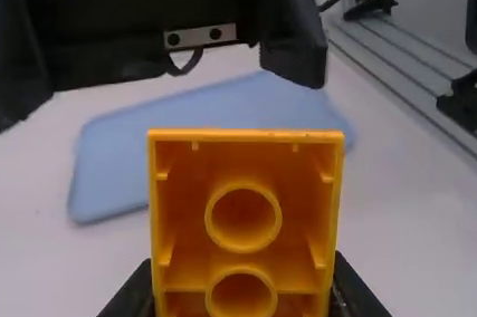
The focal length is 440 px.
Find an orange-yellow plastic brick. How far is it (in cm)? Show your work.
Location: (245, 202)
Endpoints: (152, 258), (333, 258)
Size in pixels = 333 - 152 = 181 px
Real size ~ 3.0 cm
Distance from the camera = focal length * real size / size in pixels = 440 * 3.0 / 181 = 7.3 cm
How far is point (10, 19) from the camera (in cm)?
14.1
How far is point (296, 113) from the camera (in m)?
0.656
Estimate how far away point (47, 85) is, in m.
0.178
